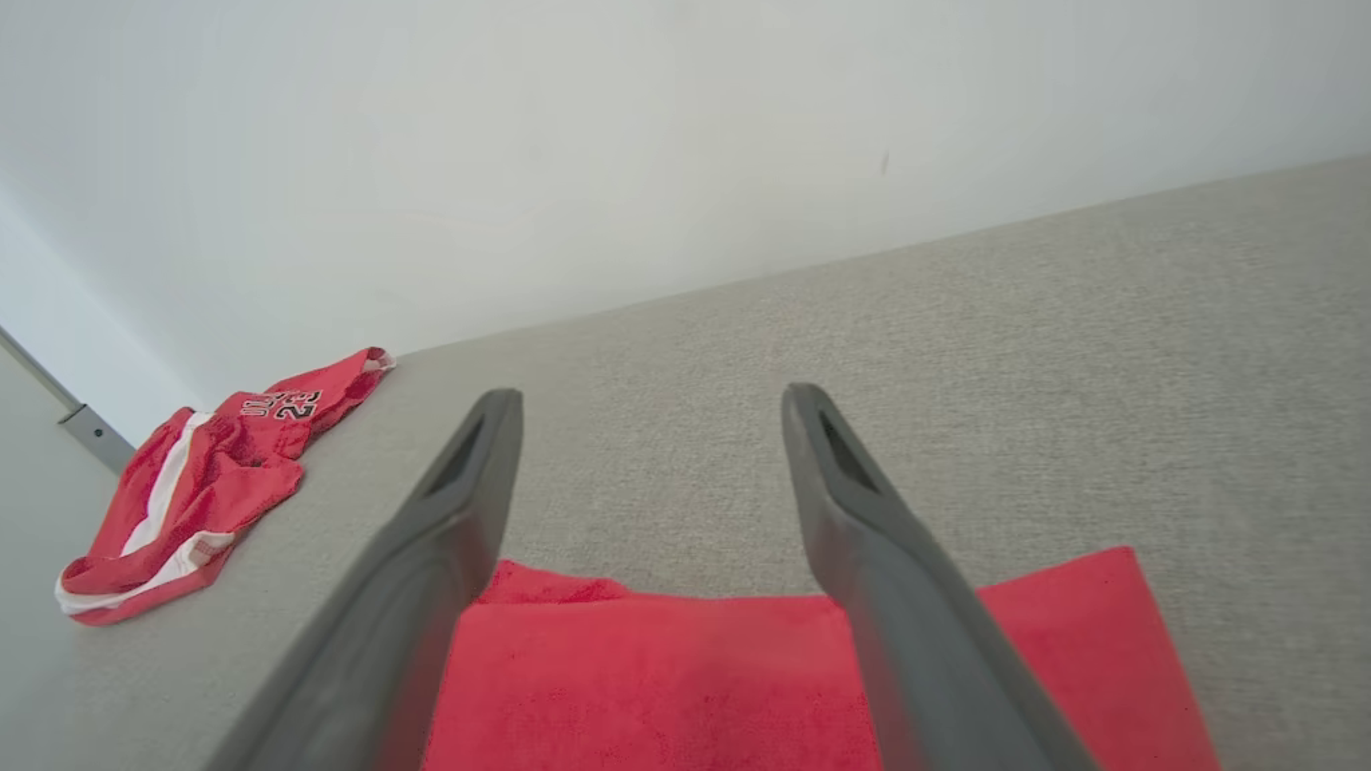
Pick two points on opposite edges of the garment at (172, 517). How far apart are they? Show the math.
Physical size: about 23.8 cm
Opposite edges: (79, 620), (304, 374)
Apparent size = sqrt((304 - 79)^2 + (620 - 374)^2) = 333 px
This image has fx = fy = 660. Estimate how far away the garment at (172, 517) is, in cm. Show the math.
Depth = focal length * physical size / apparent size = 660 * 23.8 / 333 = 47.2 cm
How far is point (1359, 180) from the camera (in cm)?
26.8
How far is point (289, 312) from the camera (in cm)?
85.1
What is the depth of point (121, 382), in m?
1.033
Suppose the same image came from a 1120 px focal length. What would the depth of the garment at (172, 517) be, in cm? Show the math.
Depth = focal length * physical size / apparent size = 1120 * 23.8 / 333 = 80.0 cm
